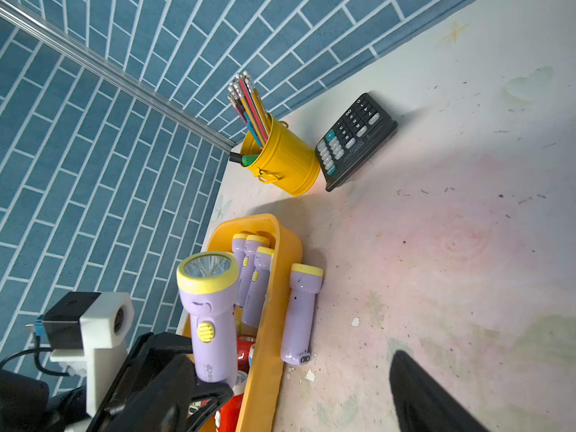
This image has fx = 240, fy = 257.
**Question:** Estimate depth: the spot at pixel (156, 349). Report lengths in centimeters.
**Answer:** ~21.5 centimeters.

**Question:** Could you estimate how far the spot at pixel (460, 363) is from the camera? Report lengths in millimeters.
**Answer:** ~212 millimeters.

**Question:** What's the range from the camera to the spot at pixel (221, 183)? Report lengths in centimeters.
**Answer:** ~80.0 centimeters.

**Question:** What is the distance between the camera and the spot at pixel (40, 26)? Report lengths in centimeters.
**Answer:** ~55.8 centimeters.

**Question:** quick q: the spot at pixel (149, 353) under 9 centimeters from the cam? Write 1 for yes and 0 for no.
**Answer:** 0

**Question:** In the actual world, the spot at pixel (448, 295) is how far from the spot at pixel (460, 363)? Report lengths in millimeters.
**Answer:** ~54 millimeters.

